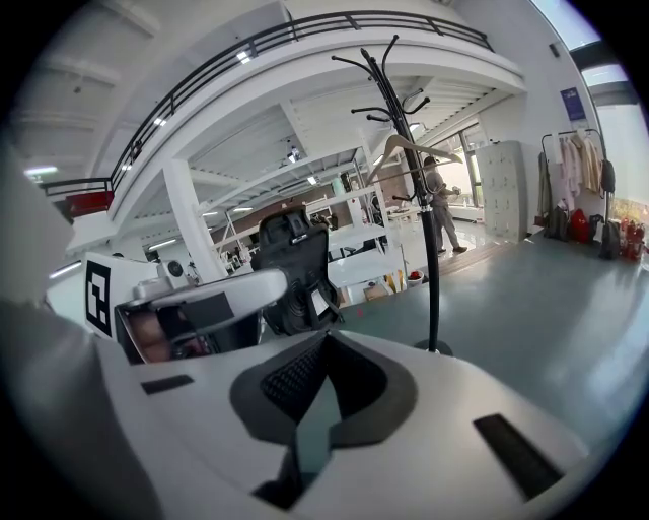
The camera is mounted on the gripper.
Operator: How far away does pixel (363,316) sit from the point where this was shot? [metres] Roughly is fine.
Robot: about 1.49 metres
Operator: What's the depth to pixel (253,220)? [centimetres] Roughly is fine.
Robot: about 591 centimetres
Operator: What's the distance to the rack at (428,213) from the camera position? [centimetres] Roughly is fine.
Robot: about 55 centimetres
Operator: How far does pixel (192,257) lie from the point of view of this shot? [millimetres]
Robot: about 1583 millimetres
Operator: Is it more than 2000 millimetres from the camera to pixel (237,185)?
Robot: yes
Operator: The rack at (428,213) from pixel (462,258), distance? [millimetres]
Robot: about 2247 millimetres
